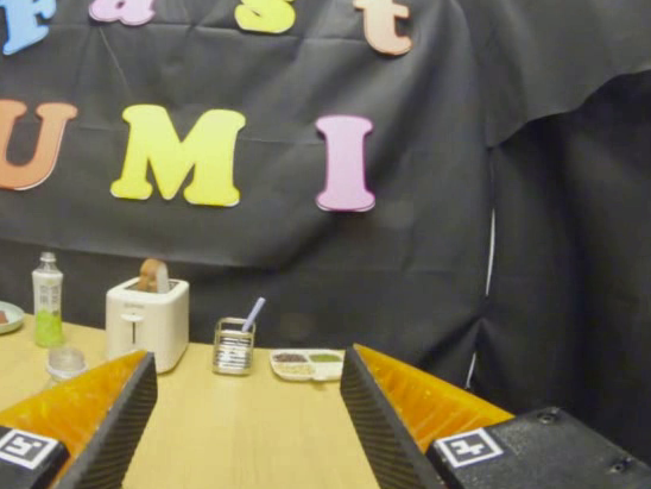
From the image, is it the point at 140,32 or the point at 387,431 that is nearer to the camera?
the point at 387,431

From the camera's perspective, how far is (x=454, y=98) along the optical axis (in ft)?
3.32

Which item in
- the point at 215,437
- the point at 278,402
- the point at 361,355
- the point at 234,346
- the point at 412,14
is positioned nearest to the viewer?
the point at 361,355

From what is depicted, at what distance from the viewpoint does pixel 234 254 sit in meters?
0.91

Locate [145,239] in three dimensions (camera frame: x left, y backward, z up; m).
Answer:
(0.434, -0.860, 0.005)

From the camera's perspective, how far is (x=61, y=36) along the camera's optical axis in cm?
77.1

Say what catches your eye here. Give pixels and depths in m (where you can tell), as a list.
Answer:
- toaster (149,321): 0.586 m
- glass cup (64,364)
- juice bottle (48,300): 0.581 m

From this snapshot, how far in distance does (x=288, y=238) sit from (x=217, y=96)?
462 mm

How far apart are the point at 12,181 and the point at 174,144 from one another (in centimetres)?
47.8

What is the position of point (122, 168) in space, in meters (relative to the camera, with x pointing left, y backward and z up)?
(0.502, -0.842, 0.211)

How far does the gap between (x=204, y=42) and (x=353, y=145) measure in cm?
53.4

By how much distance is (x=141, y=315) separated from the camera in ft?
1.91

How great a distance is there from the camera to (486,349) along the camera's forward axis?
0.96 m

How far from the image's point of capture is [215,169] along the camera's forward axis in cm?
90.3

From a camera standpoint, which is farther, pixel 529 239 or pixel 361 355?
pixel 529 239

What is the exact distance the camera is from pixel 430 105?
101.4 cm

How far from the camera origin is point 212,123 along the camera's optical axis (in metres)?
0.90

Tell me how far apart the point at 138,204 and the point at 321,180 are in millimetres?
465
